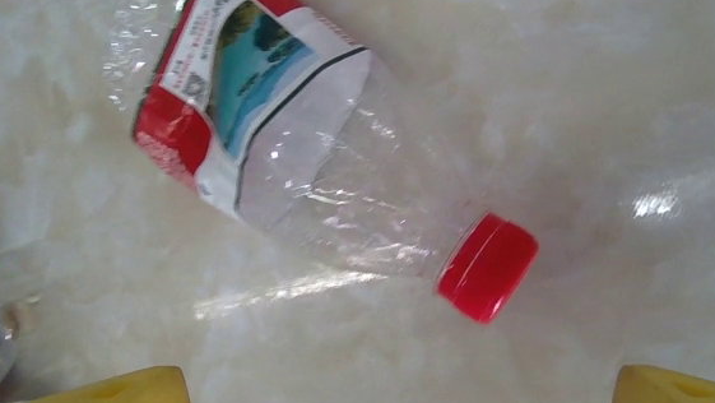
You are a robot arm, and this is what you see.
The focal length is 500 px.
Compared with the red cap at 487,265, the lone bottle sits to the left in the photo.
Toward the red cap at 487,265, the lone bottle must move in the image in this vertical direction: down.
